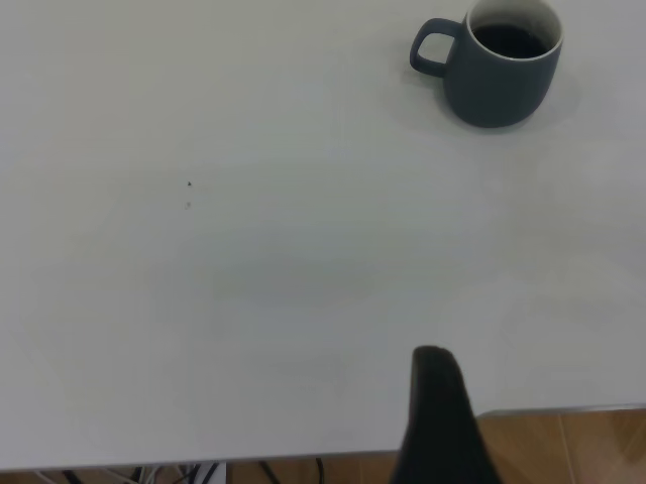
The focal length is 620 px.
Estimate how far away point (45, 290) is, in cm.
49.8
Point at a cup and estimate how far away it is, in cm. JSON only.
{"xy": [501, 71], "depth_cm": 50.4}
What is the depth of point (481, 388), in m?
0.465
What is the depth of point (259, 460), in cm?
44.8
